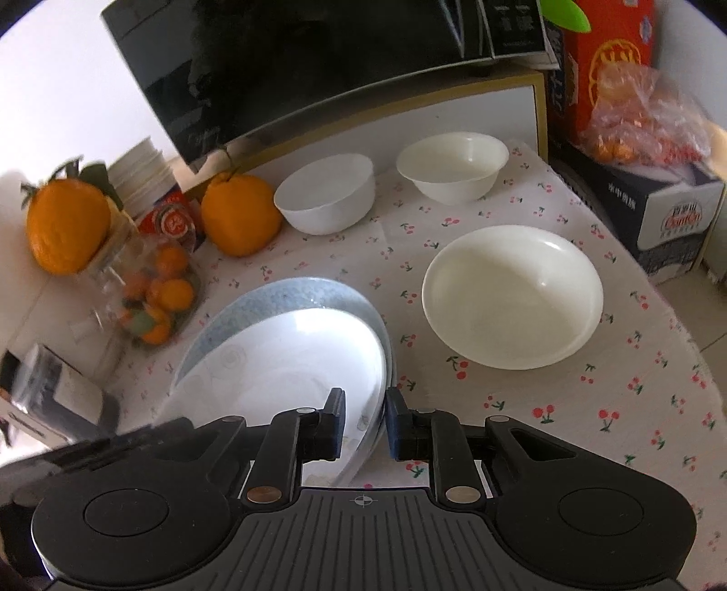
Question: Find the distance between the wide cream bowl at (514, 296) and the camera. Tell me briefly.
Answer: The camera is 22.8cm from the wide cream bowl at (514, 296).

Question: Looking at this photo, what's the depth of the box at (640, 198)? Tell me briefly.
Answer: That's 34.5cm.

Question: Quick one: the surface at (506, 202) or the surface at (477, 97), which is farther out from the camera? Tell me briefly.
Answer: I'd go with the surface at (477, 97).

Question: What is the distance between the camera and the smaller cream bowl at (455, 166)? Tell me briefly.
Answer: It's about 33.2cm away.

